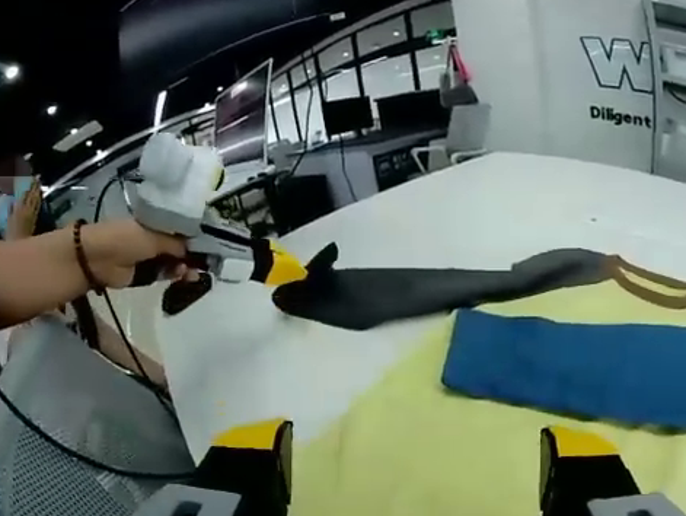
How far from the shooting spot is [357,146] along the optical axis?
7.217 feet

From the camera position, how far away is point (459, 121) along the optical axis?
6.893ft

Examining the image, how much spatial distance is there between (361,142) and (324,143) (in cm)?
64.4

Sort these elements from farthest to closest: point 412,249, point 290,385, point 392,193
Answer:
point 392,193 → point 412,249 → point 290,385

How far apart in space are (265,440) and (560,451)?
98 mm

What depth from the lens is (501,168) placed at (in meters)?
0.775

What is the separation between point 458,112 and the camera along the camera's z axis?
211.3 centimetres

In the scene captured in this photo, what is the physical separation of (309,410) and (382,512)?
10.1 cm

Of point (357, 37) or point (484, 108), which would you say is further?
point (357, 37)

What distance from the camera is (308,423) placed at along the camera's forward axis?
0.205 meters

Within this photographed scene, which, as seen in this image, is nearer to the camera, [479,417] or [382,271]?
[479,417]

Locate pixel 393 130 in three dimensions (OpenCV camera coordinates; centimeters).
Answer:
(45.3, -127.4, 285.3)

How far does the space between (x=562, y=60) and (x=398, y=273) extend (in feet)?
8.801

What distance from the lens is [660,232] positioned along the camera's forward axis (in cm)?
29.3

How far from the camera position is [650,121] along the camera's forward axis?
4.194ft

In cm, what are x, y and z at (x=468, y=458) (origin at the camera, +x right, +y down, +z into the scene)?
(7.0, 12.0, 14.5)

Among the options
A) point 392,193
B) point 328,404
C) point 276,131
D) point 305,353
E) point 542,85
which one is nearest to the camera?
point 328,404

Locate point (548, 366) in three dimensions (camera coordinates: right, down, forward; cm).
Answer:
(14.8, 7.9, 17.9)

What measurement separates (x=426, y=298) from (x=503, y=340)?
0.302ft

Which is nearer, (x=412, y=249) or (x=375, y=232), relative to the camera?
(x=412, y=249)

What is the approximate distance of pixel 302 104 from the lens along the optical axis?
5.226 metres

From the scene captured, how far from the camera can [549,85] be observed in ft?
6.089

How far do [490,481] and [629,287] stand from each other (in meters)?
0.257
